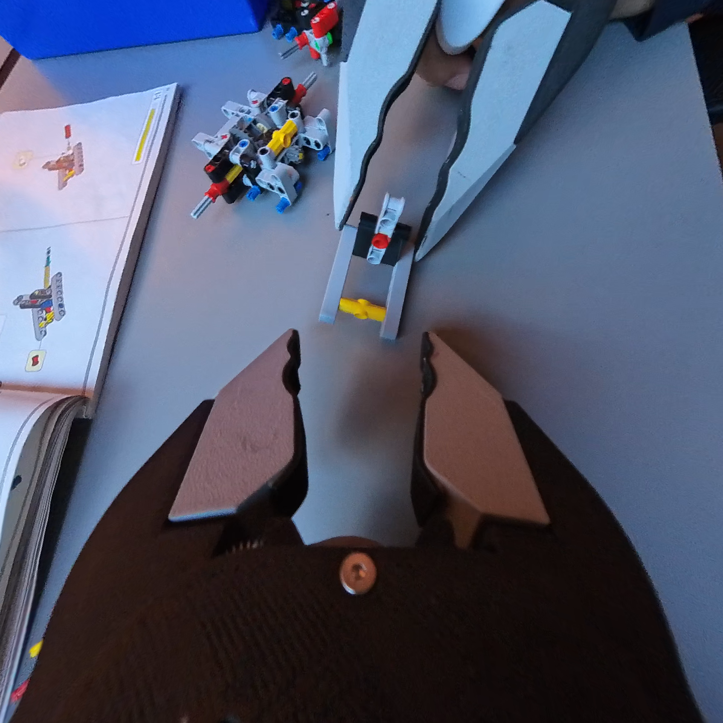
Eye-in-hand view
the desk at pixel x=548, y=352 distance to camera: 14.6 centimetres
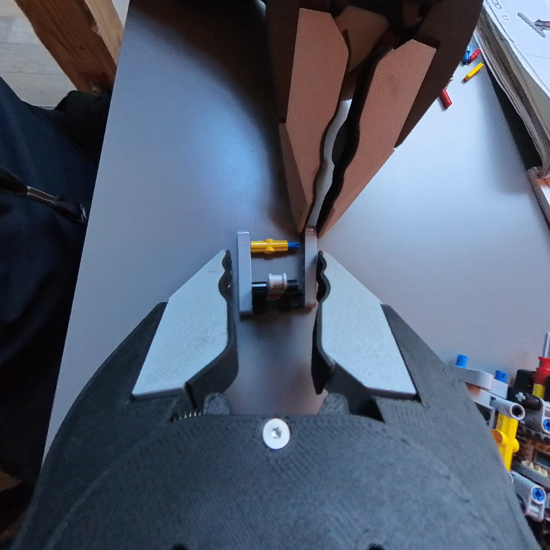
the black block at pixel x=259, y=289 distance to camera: 11.9 centimetres
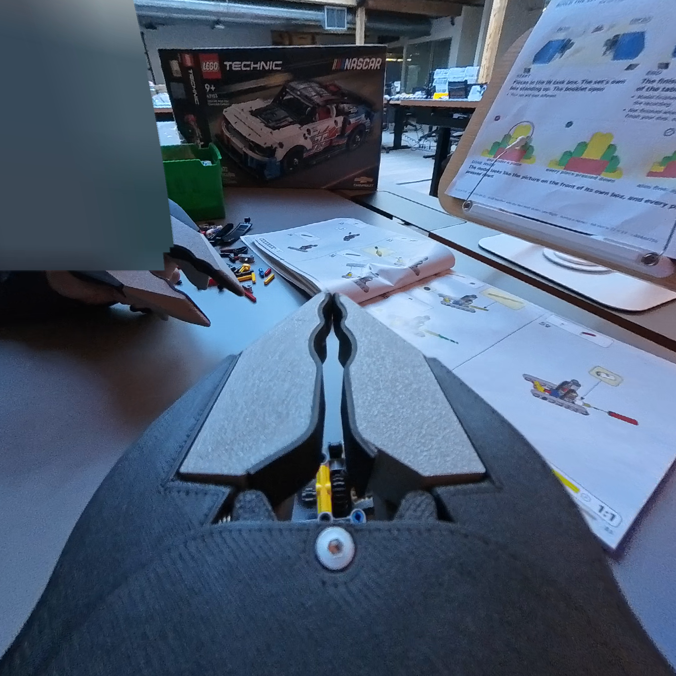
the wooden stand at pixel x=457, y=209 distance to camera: 43.5 centimetres
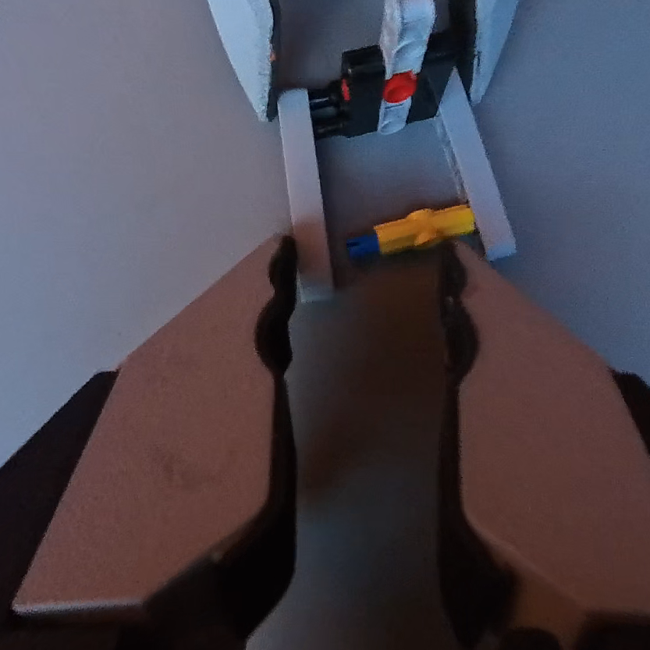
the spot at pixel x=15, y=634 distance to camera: 6.5 centimetres
